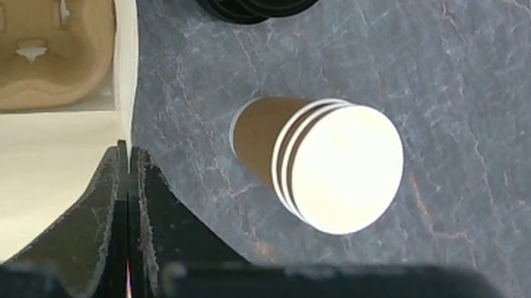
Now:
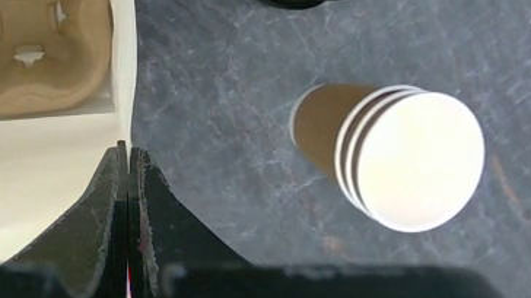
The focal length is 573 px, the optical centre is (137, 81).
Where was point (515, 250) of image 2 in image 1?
[425, 260]
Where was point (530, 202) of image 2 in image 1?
[439, 216]
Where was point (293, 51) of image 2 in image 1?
[237, 64]
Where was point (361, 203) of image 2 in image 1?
[295, 208]
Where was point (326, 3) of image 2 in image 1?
[269, 20]
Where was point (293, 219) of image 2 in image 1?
[228, 224]
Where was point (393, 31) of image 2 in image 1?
[327, 51]
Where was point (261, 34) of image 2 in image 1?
[208, 46]
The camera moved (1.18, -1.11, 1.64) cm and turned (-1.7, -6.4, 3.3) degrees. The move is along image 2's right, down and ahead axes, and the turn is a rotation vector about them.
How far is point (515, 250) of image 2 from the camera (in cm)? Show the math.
Same point in image 1: (425, 260)
Lens distortion: too large to triangulate
Depth ~ 52.5 cm
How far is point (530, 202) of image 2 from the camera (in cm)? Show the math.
Same point in image 1: (439, 216)
Lens distortion: too large to triangulate
Depth ~ 52.0 cm
